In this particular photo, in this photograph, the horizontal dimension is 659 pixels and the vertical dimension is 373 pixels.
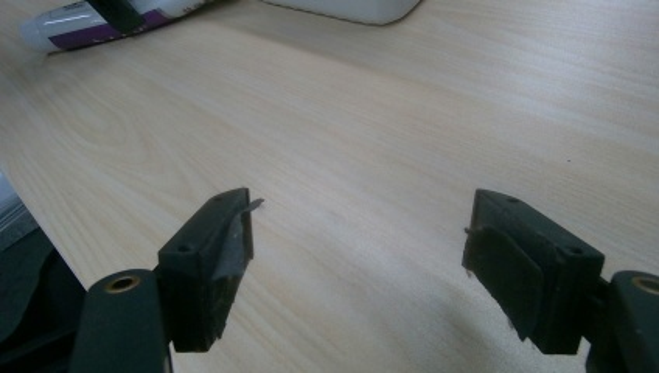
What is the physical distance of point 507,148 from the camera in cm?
15.4

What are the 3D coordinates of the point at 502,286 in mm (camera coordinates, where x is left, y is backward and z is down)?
(-42, -81, 24)

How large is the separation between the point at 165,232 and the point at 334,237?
0.087m

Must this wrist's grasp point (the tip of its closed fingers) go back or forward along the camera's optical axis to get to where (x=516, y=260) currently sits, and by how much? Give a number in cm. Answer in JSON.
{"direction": "back", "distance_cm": 3.7}

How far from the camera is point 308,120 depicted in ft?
0.624

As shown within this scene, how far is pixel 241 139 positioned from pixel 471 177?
12.4 cm

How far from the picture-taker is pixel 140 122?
0.221 meters

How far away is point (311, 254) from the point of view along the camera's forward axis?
146mm

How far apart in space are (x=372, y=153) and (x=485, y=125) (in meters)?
0.056

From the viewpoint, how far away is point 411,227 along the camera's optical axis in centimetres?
14.4

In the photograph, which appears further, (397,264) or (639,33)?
(639,33)

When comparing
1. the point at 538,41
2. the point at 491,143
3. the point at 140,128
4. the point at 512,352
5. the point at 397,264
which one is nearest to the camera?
the point at 512,352

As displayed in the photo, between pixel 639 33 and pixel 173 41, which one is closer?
pixel 639 33

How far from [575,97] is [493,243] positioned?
0.124 metres

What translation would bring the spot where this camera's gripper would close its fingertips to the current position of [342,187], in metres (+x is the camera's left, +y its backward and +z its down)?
(0.002, -0.049, -0.008)

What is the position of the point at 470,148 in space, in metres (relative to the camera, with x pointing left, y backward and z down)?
(-0.067, -0.158, -0.018)

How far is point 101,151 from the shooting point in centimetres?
21.2

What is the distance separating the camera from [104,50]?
28.4cm

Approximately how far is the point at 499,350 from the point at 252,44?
23.5 cm

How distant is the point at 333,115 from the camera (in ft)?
0.618

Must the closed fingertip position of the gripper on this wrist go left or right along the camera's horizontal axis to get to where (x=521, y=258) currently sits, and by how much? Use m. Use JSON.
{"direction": "right", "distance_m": 0.033}

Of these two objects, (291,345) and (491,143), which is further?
(491,143)

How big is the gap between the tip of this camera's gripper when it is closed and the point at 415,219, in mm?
44

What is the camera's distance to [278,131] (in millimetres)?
191

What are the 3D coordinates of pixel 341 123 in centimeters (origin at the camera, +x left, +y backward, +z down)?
(-0.7, -18.4, -3.5)

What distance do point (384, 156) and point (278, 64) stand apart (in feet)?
0.353

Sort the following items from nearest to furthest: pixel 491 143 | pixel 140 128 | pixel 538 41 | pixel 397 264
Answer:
1. pixel 397 264
2. pixel 491 143
3. pixel 538 41
4. pixel 140 128
